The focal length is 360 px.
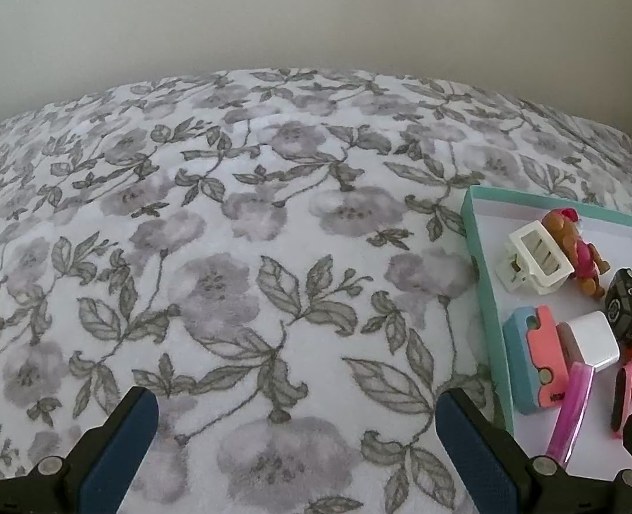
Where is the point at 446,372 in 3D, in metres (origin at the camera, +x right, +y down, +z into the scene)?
(0.084, 0.072, 0.209)

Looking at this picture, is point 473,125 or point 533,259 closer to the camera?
point 533,259

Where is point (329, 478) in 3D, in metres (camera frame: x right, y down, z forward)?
(0.009, 0.122, 0.172)

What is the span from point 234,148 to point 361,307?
0.693 ft

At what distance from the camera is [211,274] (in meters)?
0.259

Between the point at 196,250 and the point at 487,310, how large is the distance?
0.724 feet

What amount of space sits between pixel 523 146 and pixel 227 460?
1.420 ft

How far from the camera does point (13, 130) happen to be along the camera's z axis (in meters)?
0.490

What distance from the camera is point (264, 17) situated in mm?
453

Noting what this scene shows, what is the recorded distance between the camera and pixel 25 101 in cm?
54.1

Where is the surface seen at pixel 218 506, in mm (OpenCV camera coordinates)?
(-54, 139, 160)

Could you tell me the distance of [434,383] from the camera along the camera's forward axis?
0.674ft

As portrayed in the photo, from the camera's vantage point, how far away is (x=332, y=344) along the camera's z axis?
22.4cm

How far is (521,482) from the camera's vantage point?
0.059m

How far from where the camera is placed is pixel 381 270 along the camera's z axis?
258 millimetres

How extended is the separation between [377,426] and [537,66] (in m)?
0.577

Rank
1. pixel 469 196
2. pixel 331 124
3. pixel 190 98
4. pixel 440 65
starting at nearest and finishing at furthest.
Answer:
1. pixel 469 196
2. pixel 331 124
3. pixel 190 98
4. pixel 440 65

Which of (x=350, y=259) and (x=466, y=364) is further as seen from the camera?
(x=350, y=259)

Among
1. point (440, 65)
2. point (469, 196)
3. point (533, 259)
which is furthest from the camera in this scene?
point (440, 65)

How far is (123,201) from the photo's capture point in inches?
12.26

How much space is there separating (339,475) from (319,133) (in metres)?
0.310

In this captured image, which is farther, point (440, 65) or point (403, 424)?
point (440, 65)

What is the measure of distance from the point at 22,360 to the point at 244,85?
424 mm
